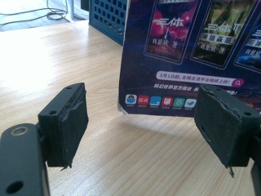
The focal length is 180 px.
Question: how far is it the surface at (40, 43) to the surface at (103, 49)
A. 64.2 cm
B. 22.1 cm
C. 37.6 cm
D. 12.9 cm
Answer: D

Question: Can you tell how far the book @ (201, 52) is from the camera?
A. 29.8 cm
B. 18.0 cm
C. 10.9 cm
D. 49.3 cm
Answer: B

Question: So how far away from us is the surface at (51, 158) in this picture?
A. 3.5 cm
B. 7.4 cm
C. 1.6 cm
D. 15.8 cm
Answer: B

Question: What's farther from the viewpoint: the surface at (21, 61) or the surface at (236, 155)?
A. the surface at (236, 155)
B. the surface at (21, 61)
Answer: B

